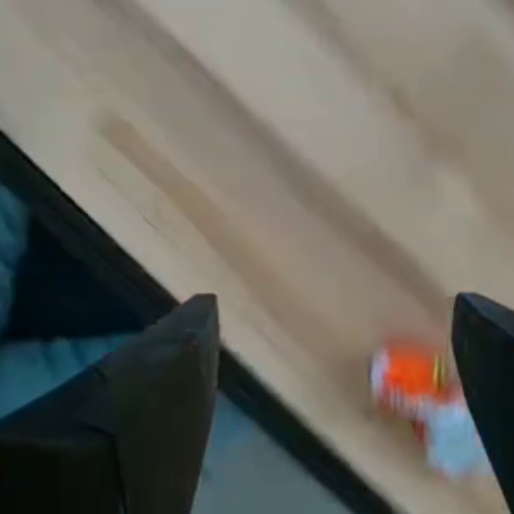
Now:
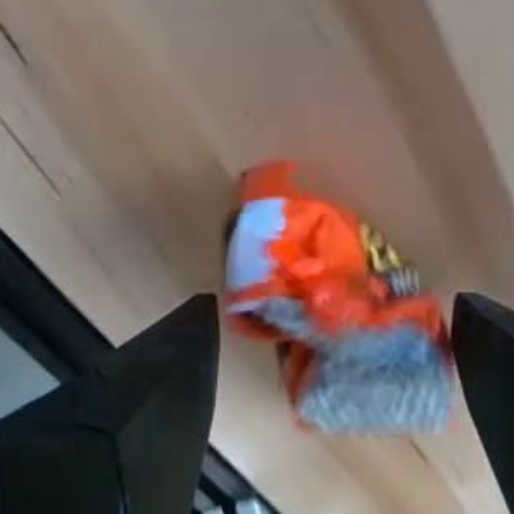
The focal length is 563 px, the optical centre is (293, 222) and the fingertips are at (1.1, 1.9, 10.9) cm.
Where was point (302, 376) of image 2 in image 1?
[420, 439]
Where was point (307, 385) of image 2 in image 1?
[422, 442]
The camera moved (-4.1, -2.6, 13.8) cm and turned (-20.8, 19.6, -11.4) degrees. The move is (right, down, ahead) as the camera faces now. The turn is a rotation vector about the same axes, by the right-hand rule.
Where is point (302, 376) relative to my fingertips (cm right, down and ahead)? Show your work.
Same point in image 1: (420, 439)
Lens distortion: small
Without the rotation = (420, 439) rotated by (20.8, -19.6, 11.4) degrees = (200, 224)
Parallax in y = 224 - 376 = -152 px
Pixels from centre = 224 - 222 = 2 px
Depth = (focal length * move down - pixels from centre * move ahead) / parallax = (563 * (-2.6) - 2 * 13.8) / (-152) = (-1463.8 - 27.6) / (-152) = -1491.4 / (-152) = 9.8 cm
Right of the camera = (x - centre x) * depth / focal length = (302 - 293) * 9.8 / 563 = 0.2 cm
Down from the camera = (y - centre y) * depth / focal length = (376 - 222) * 9.8 / 563 = 2.7 cm
From the fingertips = (right, down, depth) - fingertips = (0.2, 2.7, 9.8) - (1.1, 1.9, 10.9) = (-0.9, 0.8, -1.1) cm
Between the fingers? yes
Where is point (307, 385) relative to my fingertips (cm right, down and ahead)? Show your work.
Same point in image 1: (422, 442)
Lens distortion: small
Without the rotation = (422, 442) rotated by (20.8, -19.6, 11.4) degrees = (201, 226)
Parallax in y = 226 - 385 = -159 px
Pixels from centre = 226 - 222 = 4 px
Depth = (focal length * move down - pixels from centre * move ahead) / parallax = (563 * (-2.6) - 4 * 13.8) / (-159) = (-1463.8 - 55.2) / (-159) = -1519 / (-159) = 9.6 cm
Right of the camera = (x - centre x) * depth / focal length = (307 - 293) * 9.6 / 563 = 0.2 cm
Down from the camera = (y - centre y) * depth / focal length = (385 - 222) * 9.6 / 563 = 2.8 cm
From the fingertips = (right, down, depth) - fingertips = (0.2, 2.8, 9.6) - (1.1, 1.9, 10.9) = (-0.9, 0.9, -1.3) cm
Between the fingers? yes
